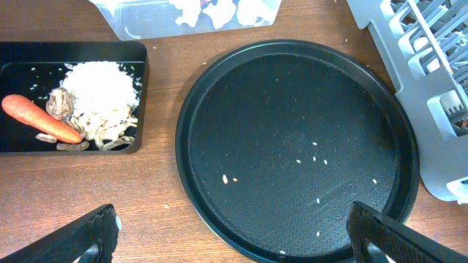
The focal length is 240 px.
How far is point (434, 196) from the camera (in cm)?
35.1
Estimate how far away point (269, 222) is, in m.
0.326
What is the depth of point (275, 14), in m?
0.432
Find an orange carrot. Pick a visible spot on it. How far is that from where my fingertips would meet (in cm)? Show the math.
Where the fingertips would meet: pixel (233, 216), depth ≈ 9.5 cm
Orange carrot: pixel (20, 108), depth ≈ 34.0 cm
Forward = object depth - fingertip depth = 34.0 - 9.5 = 24.5 cm
Right of the fingertips ≈ -31.2 cm
Down from the fingertips ≈ -6.8 cm
Distance = sqrt(forward^2 + right^2 + down^2) = sqrt(24.5^2 + (-31.2)^2 + (-6.8)^2) = 40.2 cm
